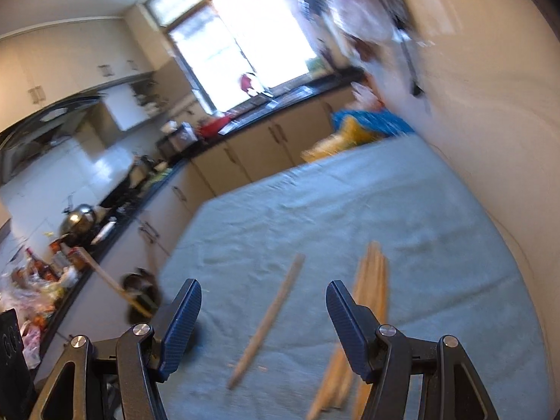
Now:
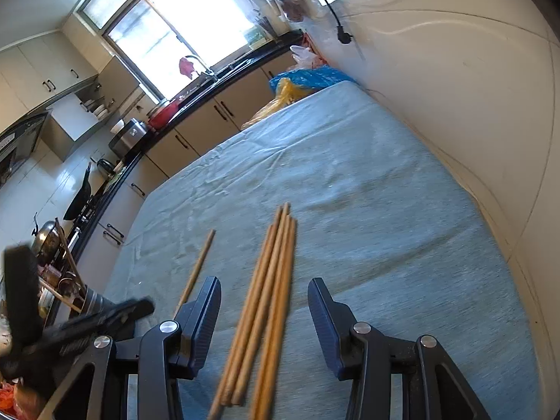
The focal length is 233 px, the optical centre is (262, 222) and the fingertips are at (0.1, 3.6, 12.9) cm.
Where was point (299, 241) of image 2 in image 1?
[391, 275]
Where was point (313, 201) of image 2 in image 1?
[399, 243]
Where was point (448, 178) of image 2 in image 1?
[500, 239]
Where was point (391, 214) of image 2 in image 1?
[460, 262]
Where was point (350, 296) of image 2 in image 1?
[433, 320]
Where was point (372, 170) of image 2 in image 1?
[446, 225]
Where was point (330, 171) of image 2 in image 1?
[411, 219]
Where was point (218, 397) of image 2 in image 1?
[317, 404]
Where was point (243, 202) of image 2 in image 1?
[330, 233]
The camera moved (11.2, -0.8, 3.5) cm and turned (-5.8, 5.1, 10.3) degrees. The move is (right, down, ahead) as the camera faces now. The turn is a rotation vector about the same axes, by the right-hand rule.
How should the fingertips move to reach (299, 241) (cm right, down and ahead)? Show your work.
In image 1: (391, 275)
Lens distortion: too large to triangulate
Depth ≈ 25.0 cm
Right of the camera = (x − centre x) × depth / focal length = (299 − 262) × 25.0 / 233 = 4.0 cm
Down from the camera = (y − centre y) × depth / focal length = (241 − 222) × 25.0 / 233 = 2.0 cm
From the fingertips = (right, down, depth) − fingertips = (4.0, 2.0, 25.0) − (0.1, 3.6, 12.9) = (3.9, -1.6, 12.1) cm
Between the fingers? no
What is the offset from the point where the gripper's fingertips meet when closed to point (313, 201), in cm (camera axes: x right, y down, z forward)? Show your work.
In image 1: (399, 243)
Lens distortion: too large to triangulate
Depth ≈ 27.7 cm
Right of the camera = (x − centre x) × depth / focal length = (313 − 262) × 27.7 / 233 = 6.1 cm
Down from the camera = (y − centre y) × depth / focal length = (201 − 222) × 27.7 / 233 = -2.5 cm
From the fingertips = (right, down, depth) − fingertips = (6.1, -2.5, 27.7) − (0.1, 3.6, 12.9) = (6.0, -6.1, 14.8) cm
Between the fingers? no
